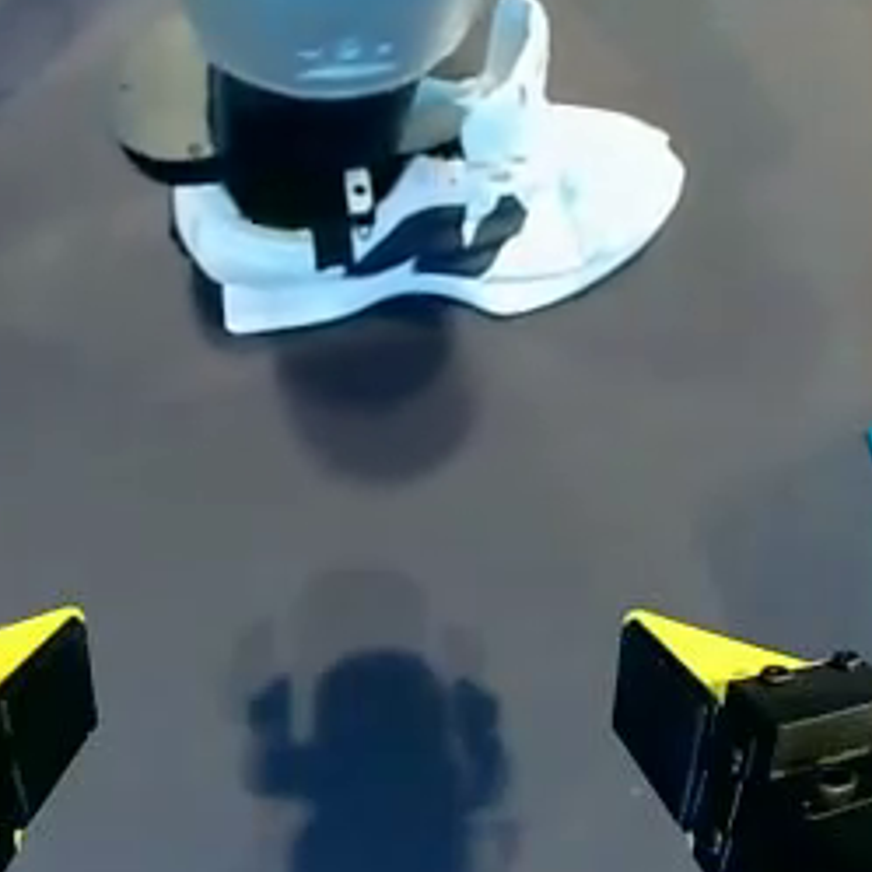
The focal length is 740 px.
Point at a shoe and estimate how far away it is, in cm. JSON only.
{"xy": [555, 194], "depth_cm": 37.4}
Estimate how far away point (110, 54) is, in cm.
49.6
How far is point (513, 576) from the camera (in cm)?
37.4
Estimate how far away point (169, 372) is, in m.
0.414
